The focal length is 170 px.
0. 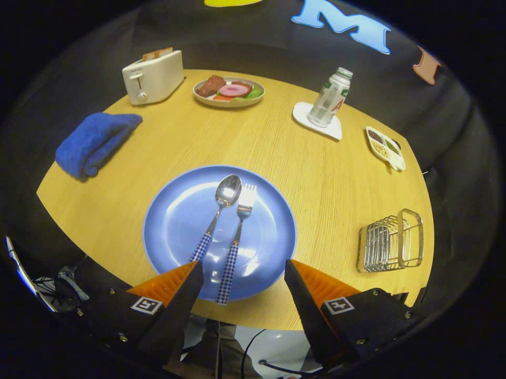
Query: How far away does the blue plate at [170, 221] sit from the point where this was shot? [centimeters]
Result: 21.5 centimeters.
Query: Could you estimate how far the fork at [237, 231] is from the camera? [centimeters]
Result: 22.4 centimeters.
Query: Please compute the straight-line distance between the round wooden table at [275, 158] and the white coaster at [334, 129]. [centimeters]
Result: 22.7 centimeters.
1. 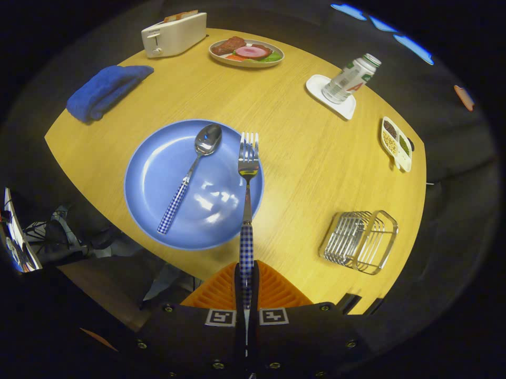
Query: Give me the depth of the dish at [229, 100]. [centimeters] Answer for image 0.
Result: 38.1 centimeters.
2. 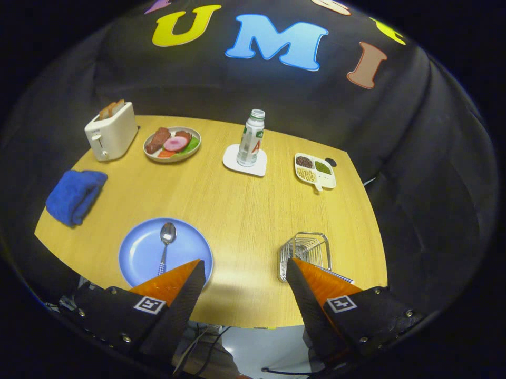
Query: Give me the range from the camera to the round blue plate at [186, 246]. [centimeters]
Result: 32.5 centimeters.
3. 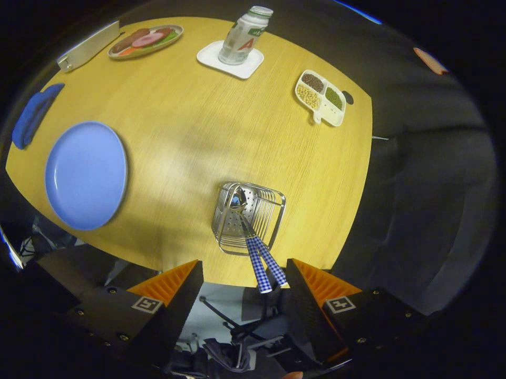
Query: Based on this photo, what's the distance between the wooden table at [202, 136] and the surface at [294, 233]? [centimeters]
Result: 29.4 centimeters.
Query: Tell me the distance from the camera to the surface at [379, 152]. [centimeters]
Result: 58.5 centimeters.
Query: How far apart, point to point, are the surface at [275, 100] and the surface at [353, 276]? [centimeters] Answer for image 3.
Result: 78.4 centimeters.
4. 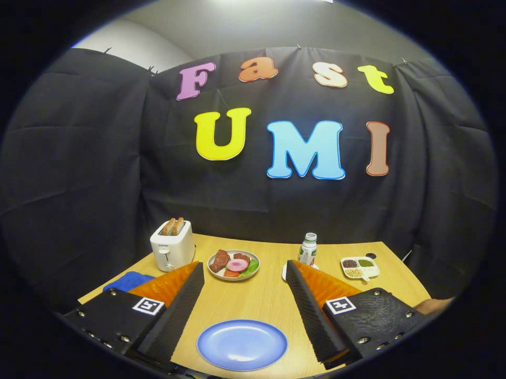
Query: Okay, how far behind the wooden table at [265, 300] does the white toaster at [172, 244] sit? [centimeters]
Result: 8.4 centimeters.
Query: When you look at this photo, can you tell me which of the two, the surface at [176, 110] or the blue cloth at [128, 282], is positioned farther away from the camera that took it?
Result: The surface at [176, 110].
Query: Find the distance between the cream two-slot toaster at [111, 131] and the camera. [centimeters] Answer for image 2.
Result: 36.2 centimeters.
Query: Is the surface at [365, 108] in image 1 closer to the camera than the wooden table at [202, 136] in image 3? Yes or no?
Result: No.
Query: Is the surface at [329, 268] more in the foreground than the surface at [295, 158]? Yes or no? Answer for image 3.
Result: No.
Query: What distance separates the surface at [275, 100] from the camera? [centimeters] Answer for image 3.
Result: 32.4 centimeters.
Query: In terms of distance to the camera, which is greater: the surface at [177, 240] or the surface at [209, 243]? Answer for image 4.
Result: The surface at [209, 243].
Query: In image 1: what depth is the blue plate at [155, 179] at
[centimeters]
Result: 23.3 centimeters.
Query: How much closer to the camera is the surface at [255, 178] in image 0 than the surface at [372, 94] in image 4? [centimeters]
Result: 32.4 centimeters.
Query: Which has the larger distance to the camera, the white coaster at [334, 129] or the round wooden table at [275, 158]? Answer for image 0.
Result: The white coaster.
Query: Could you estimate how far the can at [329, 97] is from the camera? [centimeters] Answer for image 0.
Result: 31.6 centimeters.
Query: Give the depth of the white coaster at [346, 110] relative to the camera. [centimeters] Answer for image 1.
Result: 34.1 centimeters.
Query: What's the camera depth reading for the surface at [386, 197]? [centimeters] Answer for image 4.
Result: 66.6 centimeters.
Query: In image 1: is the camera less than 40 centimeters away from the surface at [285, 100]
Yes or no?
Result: Yes.
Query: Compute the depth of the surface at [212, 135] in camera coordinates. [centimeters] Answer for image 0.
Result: 33.0 centimeters.
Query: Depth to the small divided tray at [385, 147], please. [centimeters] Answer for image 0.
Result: 40.0 centimeters.
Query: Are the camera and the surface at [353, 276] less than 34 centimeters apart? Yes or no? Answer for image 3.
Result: No.
